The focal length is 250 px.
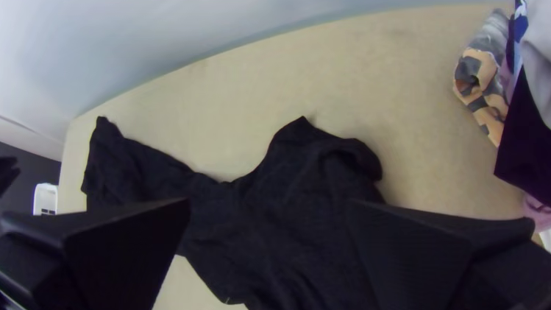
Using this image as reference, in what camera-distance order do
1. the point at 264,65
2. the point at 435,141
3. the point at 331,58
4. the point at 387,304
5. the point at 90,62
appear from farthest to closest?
the point at 90,62 → the point at 264,65 → the point at 331,58 → the point at 435,141 → the point at 387,304

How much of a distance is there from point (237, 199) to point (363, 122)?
157 millimetres

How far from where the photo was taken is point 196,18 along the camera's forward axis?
0.34 metres

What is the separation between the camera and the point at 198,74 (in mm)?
375

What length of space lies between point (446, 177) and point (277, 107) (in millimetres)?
205

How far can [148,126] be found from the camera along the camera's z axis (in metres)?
0.40

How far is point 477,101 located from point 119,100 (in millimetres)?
621

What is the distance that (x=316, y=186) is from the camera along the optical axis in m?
0.23

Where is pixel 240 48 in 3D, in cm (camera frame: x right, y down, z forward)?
(-5.1, -15.7, 35.1)

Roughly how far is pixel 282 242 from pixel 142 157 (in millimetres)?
281

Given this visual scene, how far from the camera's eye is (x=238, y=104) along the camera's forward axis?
325 millimetres

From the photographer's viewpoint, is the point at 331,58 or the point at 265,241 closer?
the point at 265,241

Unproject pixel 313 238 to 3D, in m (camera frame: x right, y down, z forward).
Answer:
(0.035, 0.078, 0.226)

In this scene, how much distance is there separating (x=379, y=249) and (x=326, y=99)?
0.715 feet

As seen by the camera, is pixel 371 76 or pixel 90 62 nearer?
pixel 371 76

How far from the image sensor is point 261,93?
12.38 inches

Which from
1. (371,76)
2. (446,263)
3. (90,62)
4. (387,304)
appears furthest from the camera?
(90,62)

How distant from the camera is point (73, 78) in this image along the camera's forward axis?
42.8cm

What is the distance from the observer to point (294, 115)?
0.29m

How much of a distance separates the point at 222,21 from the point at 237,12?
31 mm

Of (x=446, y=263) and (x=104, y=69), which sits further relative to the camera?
(x=104, y=69)

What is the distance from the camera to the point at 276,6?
324 millimetres

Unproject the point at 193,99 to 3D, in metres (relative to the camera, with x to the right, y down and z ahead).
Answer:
(-0.124, -0.083, 0.365)
